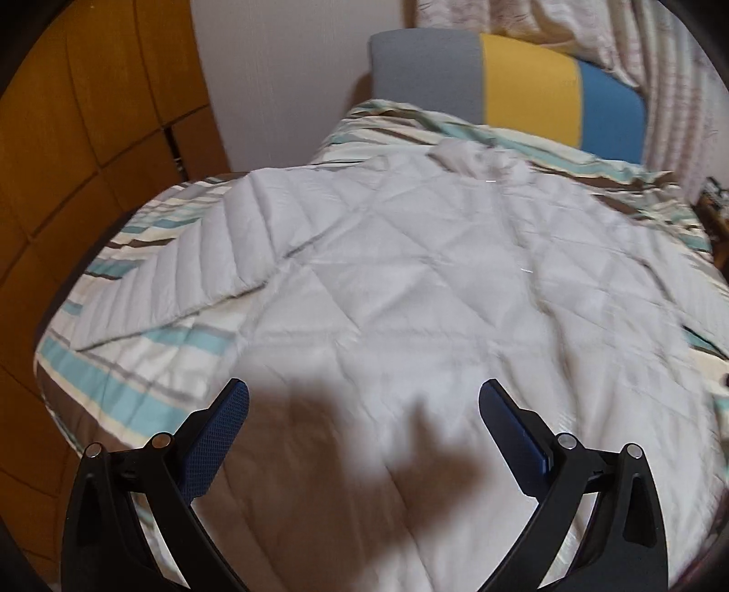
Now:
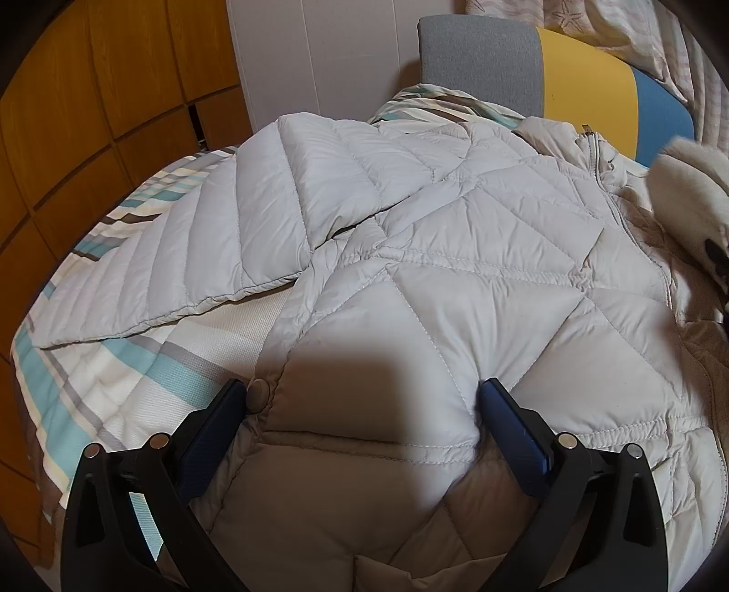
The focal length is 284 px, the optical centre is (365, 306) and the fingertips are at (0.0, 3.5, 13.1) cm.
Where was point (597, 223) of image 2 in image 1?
[467, 224]
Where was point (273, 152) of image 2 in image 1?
[250, 201]
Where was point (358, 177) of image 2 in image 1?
[301, 218]
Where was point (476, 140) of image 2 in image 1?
[391, 169]
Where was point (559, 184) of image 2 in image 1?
[449, 196]
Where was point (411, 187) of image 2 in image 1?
[332, 221]
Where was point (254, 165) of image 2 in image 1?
[238, 209]
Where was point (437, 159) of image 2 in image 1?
[354, 195]
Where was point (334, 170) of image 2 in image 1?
[287, 214]
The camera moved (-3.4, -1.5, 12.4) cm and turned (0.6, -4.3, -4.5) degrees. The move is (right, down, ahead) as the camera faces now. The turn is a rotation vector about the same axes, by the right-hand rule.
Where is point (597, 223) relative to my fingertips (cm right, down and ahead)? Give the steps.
Same point in image 1: (467, 224)
Lens distortion: too large to triangulate
Estimated depth ≈ 15.0 cm
Right of the camera ≈ 17.3 cm
Down from the camera ≈ -6.1 cm
Offset = (right, down, depth) - fingertips = (17.3, -6.1, 15.0) - (0.0, 3.5, 13.1) = (17.3, -9.6, 1.9) cm
Would the fingertips close on that exact spot? no
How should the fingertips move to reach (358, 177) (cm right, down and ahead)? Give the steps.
Same point in image 1: (301, 218)
Lens distortion: small
Corrected for the turn = (301, 218) rotated by (-0.6, 4.3, 4.5) degrees = (330, 219)
Parallax in y = 219 - 177 = 42 px
Pixels from centre = 219 - 306 = -87 px
Depth = (focal length × move down - pixels from centre × move ahead) / parallax = (284 × (-1.5) - (-87) × 12.4) / 42 = (-426 - (-1078.8)) / 42 = 652.8 / 42 = 15.5 cm
Right of the camera ≈ -0.4 cm
Down from the camera ≈ -7.7 cm
Offset = (right, down, depth) - fingertips = (-0.4, -7.7, 15.5) - (0.0, 3.5, 13.1) = (-0.4, -11.2, 2.4) cm
Would the fingertips close on that exact spot? no
